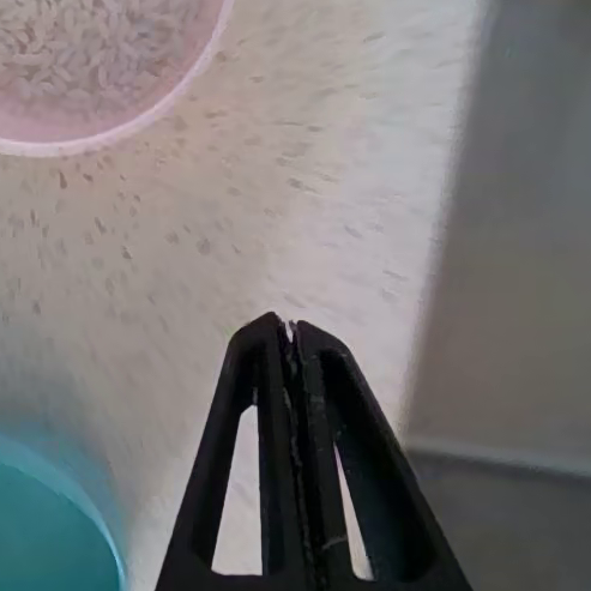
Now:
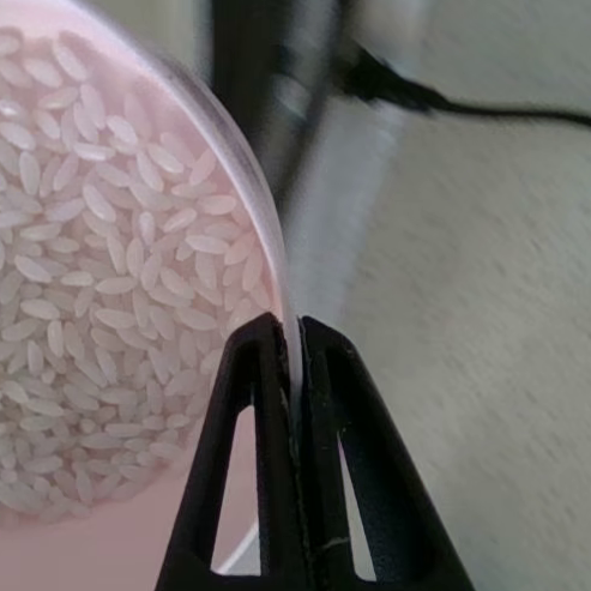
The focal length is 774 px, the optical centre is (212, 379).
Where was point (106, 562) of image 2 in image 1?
out of view
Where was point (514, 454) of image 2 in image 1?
[26, 204]
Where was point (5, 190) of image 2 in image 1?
out of view
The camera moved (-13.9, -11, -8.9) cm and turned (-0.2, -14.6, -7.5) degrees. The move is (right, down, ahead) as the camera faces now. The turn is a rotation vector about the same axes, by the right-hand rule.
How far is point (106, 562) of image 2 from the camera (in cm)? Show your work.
In image 1: out of view, so can't triangulate
Depth ≈ 17.2 cm
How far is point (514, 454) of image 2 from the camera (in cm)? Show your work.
In image 1: (26, 204)
Lens distortion: small
Corrected for the turn = (26, 204) rotated by (0.2, 14.6, 7.5) degrees = (250, 196)
Disparity in x = 250 - 514 = -264 px
Pixels from centre = 250 - 212 = 38 px
Depth = (focal length · move right - pixels from centre · move ahead) / disparity = (774 · (-13.9) - 38 · (-8.9)) / (-264) = (-10758.6 - (-338.2)) / (-264) = -10420.4 / (-264) = 39.5 cm
